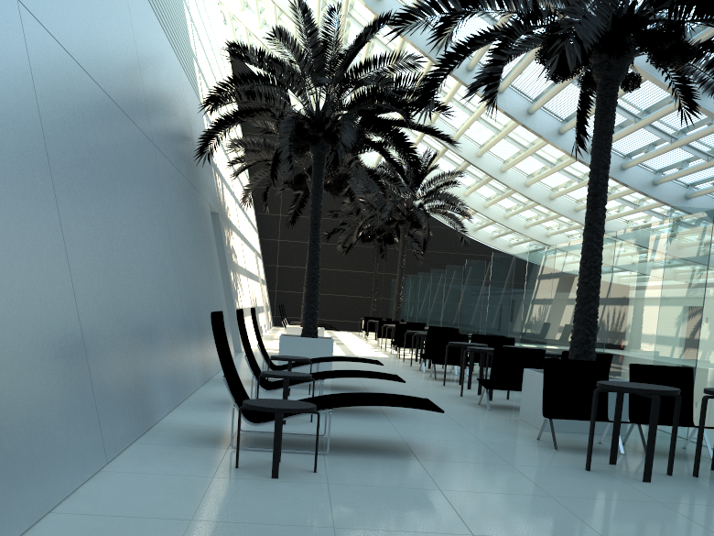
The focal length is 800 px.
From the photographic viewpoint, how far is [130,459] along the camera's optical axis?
5.94 m

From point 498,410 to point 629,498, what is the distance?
16.3 ft

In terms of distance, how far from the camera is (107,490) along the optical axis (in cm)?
494

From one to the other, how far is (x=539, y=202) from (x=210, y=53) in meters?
11.7

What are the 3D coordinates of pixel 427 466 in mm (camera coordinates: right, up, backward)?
(584, -1638, -6469)

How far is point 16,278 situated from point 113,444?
1869 mm

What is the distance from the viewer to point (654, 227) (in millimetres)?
10870

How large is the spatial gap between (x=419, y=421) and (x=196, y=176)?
808 centimetres

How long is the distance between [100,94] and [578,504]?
578cm

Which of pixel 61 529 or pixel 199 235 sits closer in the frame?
pixel 61 529

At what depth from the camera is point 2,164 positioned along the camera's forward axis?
4791 millimetres

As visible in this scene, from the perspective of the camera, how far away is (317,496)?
5.19 meters

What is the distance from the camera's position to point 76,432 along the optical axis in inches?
202

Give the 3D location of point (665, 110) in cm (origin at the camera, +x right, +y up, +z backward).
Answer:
(637, 319, -1740)

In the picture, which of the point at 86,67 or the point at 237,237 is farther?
the point at 237,237

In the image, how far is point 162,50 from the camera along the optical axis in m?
13.6

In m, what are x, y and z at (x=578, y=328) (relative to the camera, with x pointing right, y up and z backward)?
(2.67, -0.73, -9.65)

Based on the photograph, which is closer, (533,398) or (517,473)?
(517,473)

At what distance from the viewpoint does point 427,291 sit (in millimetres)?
29081

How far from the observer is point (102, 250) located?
6862 millimetres

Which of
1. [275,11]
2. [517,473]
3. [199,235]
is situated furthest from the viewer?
[275,11]

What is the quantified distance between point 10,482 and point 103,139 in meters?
4.52

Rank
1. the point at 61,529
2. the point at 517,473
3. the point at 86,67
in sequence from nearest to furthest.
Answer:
the point at 61,529
the point at 517,473
the point at 86,67
